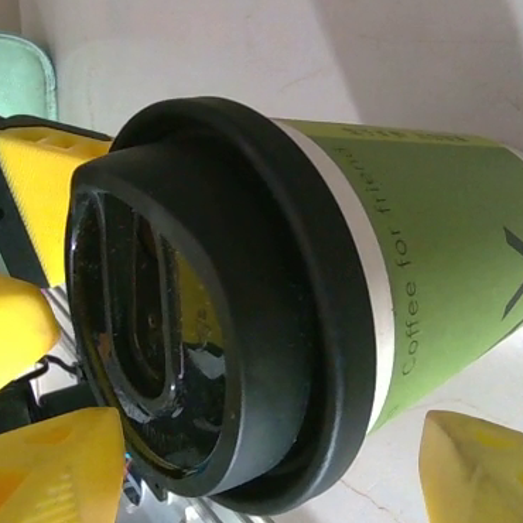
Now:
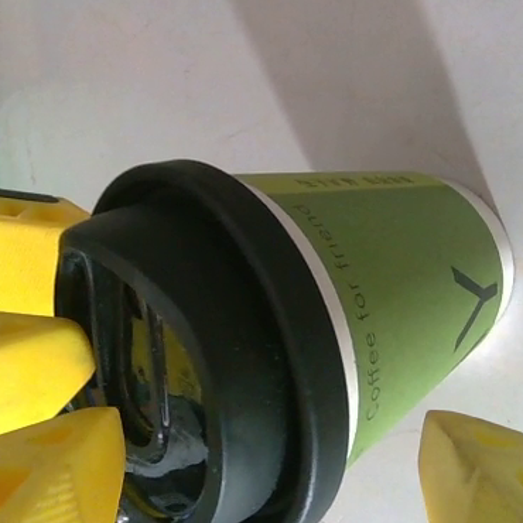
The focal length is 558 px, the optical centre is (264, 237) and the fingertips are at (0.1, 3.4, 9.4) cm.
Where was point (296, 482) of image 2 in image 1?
[318, 432]
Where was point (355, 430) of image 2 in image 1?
[388, 383]
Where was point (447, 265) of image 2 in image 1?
[499, 225]
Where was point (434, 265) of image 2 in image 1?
[485, 223]
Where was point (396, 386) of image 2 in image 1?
[436, 344]
